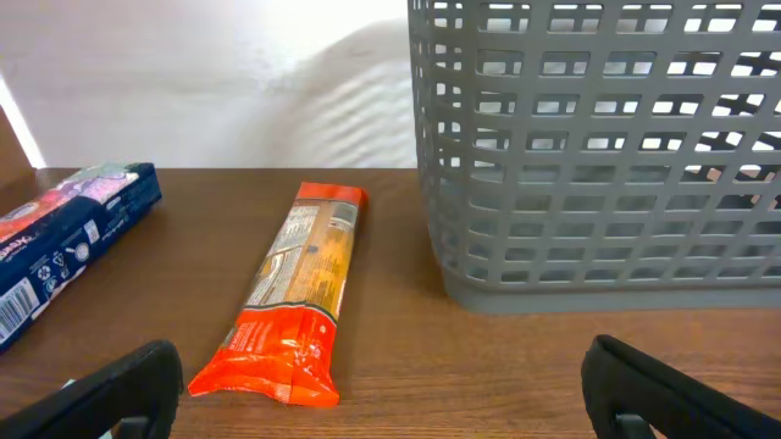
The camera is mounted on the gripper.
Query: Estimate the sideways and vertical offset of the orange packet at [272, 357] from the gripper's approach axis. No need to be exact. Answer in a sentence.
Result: Move the gripper 8 centimeters to the left and 13 centimeters down.
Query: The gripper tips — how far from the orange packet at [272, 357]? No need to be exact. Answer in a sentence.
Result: The Euclidean distance from the gripper fingertips to the orange packet at [272, 357] is 19 centimeters.
